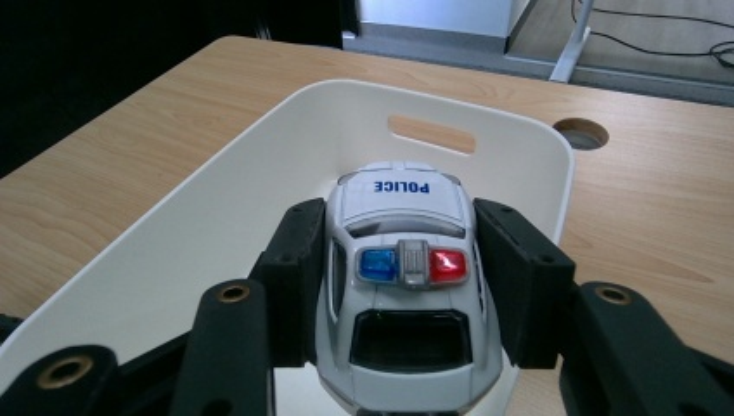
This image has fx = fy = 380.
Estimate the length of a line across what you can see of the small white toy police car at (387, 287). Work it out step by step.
Physical size ≈ 3.6 cm
Endpoints: (321, 289), (486, 285)
Size in the image = √((486 - 321)² + (289 - 285)²) = 165 px
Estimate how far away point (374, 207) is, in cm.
8.7
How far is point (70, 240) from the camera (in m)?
0.34
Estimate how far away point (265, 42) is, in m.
0.58
